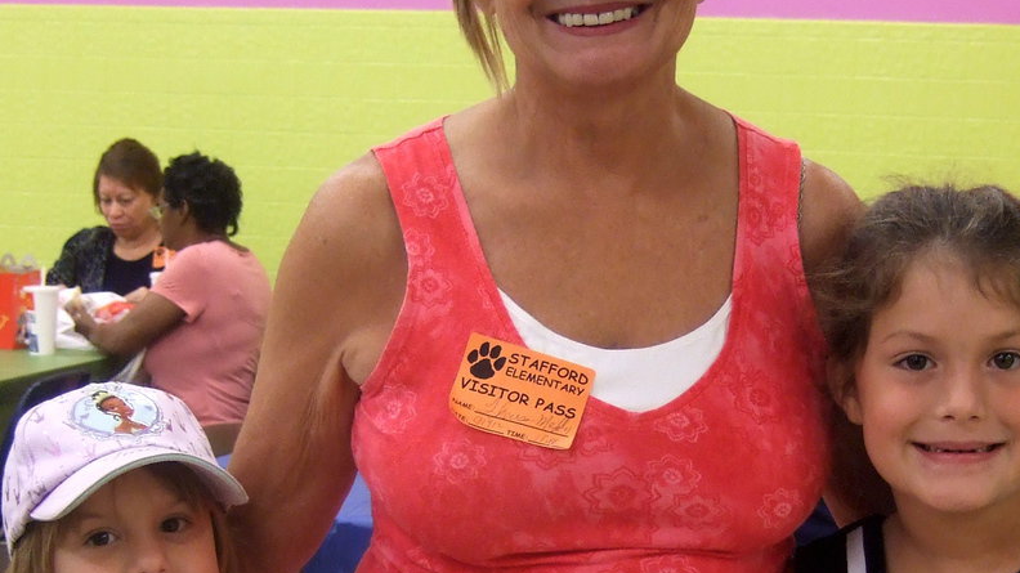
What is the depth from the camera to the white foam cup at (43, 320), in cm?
461.7
